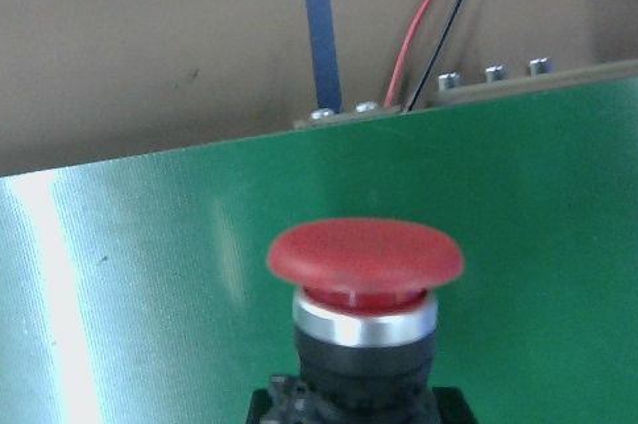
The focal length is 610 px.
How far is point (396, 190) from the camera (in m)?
0.194
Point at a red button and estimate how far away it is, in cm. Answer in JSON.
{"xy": [364, 265], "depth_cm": 13.1}
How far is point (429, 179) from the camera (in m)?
0.193
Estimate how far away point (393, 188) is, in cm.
19.4
